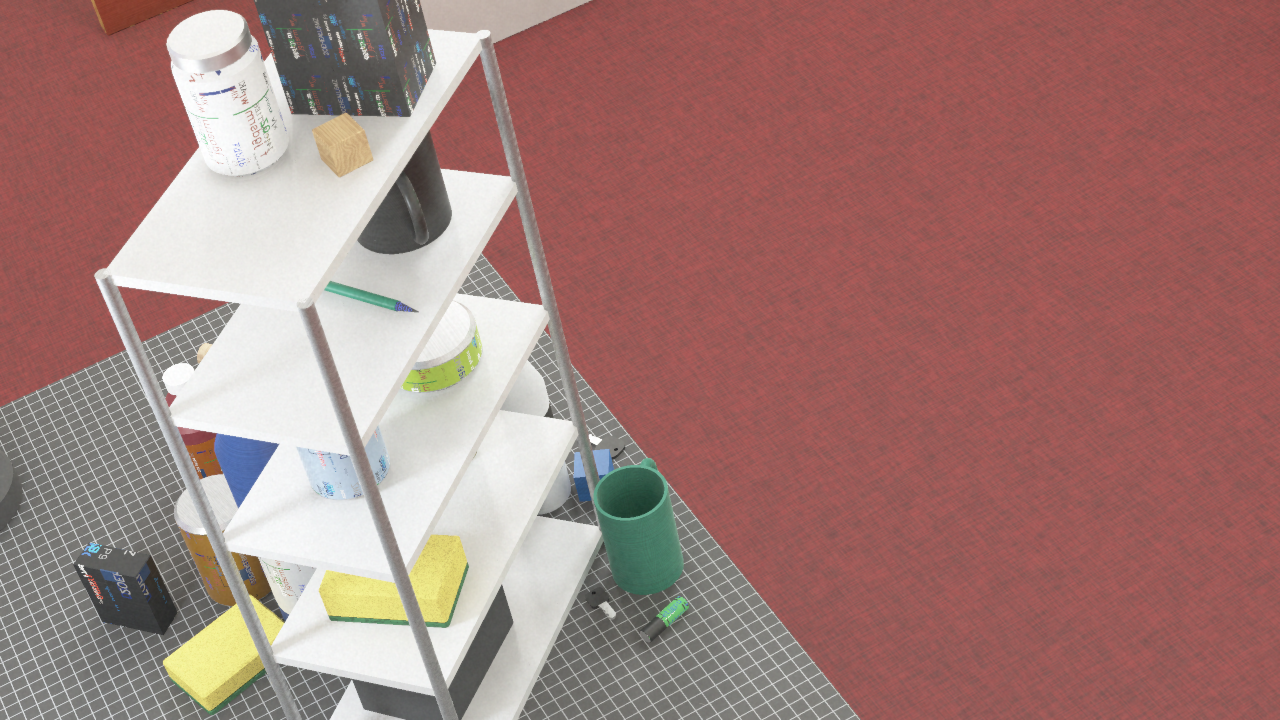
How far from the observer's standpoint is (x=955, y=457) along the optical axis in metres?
2.96

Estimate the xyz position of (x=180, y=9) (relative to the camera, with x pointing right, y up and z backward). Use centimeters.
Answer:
(-85.5, 65.2, -407.6)

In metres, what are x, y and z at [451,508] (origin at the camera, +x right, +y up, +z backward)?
(-0.163, -0.128, -1.892)

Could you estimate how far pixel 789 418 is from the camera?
306.1 centimetres

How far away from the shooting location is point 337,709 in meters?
1.93

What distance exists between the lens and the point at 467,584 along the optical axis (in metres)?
1.83

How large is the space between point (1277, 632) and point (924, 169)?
1.02 m

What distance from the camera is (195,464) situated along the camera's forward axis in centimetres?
210.5

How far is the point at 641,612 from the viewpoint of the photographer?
6.467 ft

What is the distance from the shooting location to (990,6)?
3.69m

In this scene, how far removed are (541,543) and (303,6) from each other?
664 millimetres

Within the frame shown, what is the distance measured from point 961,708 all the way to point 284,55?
141.2cm

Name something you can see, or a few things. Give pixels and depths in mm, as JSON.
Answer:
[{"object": "box", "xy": [126, 588], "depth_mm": 2004}, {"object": "battery", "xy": [664, 619], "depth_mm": 1944}]

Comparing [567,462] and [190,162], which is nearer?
[190,162]

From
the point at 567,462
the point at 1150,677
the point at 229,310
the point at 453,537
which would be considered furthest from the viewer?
the point at 1150,677

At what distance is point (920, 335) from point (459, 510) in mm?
1380

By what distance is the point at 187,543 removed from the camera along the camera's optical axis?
6.576 feet
